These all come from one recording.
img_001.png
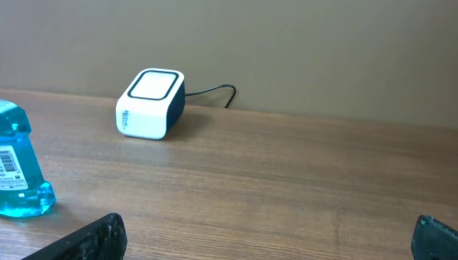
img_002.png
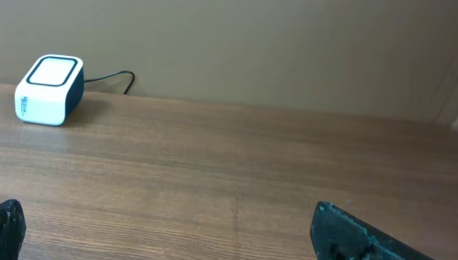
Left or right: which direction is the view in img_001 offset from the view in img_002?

left

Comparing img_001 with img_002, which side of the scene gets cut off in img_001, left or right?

right

